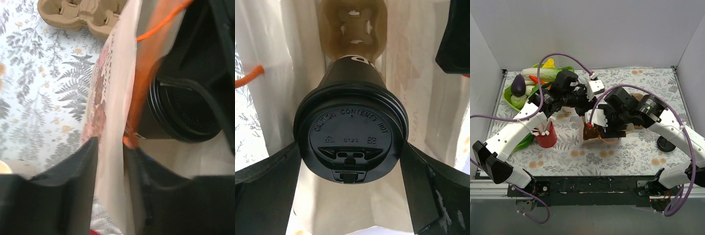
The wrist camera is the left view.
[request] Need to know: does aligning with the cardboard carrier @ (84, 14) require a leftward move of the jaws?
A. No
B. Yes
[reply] B. Yes
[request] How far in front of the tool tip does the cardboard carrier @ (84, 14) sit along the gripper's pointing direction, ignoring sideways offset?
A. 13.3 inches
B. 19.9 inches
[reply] A. 13.3 inches
